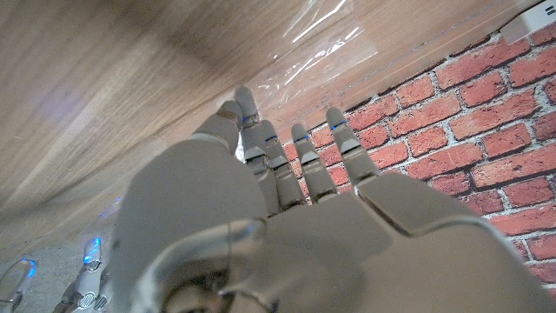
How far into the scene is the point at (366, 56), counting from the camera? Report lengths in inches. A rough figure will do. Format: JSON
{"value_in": 11}
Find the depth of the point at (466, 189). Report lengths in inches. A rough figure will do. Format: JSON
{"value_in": 22}
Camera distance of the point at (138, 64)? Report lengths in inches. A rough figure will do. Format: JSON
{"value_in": 5}
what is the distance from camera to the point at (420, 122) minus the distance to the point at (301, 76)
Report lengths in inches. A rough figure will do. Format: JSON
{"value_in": 13}
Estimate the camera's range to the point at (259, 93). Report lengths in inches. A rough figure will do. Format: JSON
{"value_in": 9}
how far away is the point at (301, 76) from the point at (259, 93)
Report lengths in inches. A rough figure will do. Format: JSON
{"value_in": 2}
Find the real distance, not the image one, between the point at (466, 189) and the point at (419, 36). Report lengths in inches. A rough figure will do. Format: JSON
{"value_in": 19}
